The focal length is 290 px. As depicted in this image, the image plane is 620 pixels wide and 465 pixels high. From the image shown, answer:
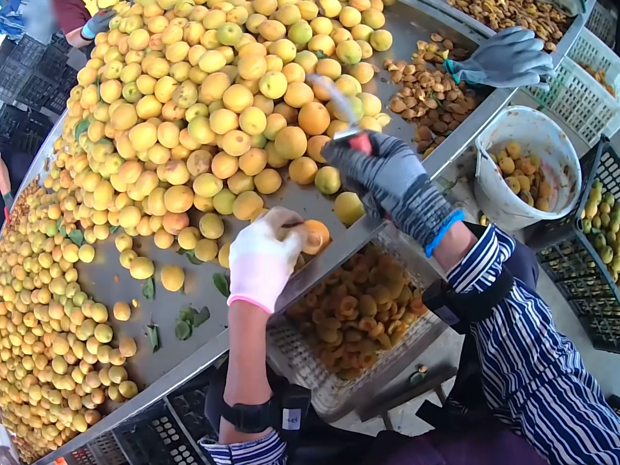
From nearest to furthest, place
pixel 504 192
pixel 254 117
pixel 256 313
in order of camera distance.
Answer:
pixel 256 313, pixel 254 117, pixel 504 192

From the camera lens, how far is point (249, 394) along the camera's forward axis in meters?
0.274

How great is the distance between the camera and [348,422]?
70.6cm

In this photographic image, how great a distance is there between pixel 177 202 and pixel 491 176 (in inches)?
25.35

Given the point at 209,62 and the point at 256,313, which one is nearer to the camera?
the point at 256,313

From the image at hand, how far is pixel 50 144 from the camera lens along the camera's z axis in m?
0.737

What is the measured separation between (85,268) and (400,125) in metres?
0.775

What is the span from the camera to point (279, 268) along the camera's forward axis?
305 mm

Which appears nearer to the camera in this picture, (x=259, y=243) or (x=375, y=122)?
(x=259, y=243)

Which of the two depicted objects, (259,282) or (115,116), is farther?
(115,116)

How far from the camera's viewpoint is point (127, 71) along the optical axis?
415mm

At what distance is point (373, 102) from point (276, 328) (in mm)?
517

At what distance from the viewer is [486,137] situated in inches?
22.61

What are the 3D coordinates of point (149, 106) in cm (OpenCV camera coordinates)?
(-28.2, -23.6, 43.8)

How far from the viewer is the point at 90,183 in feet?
1.621

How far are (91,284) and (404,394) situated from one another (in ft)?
2.848

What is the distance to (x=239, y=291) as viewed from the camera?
0.294 m

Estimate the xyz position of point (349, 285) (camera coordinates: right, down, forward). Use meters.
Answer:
(0.097, 0.128, 0.703)

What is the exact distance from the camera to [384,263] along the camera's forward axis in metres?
0.696

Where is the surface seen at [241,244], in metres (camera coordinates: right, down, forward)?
(-0.075, 0.013, 0.315)

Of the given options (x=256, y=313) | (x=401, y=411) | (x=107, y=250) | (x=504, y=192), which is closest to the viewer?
(x=256, y=313)

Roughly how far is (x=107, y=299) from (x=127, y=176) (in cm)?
30.1

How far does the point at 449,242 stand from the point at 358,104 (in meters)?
0.262
